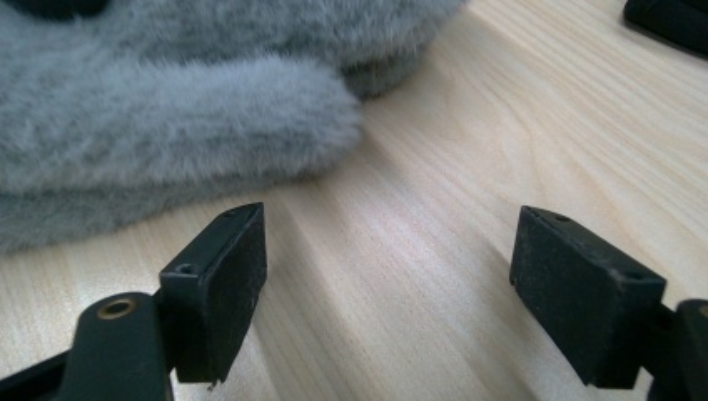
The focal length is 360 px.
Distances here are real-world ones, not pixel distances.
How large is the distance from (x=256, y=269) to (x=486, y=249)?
69 mm

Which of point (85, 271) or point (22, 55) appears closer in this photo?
point (22, 55)

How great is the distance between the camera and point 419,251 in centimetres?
11.1

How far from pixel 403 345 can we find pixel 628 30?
0.557ft

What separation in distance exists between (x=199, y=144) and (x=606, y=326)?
97mm

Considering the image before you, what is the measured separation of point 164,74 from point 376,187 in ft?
0.227

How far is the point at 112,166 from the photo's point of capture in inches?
3.63

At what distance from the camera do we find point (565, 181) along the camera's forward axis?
0.122m

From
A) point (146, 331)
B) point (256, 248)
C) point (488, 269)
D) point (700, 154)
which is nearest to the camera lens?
point (146, 331)

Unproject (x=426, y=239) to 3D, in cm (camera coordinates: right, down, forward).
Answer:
(2.3, 1.2, 11.2)

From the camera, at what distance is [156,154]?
9.3 cm

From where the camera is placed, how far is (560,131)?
13.3 centimetres

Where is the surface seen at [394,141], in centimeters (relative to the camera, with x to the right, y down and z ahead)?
(1.5, -2.1, 13.1)

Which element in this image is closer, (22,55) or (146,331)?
(146,331)

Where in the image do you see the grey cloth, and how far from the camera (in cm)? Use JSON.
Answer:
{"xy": [151, 117], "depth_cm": 9.0}

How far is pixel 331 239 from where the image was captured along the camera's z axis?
0.369 ft

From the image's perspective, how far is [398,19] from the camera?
0.111 metres

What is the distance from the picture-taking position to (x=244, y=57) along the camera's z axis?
0.329ft
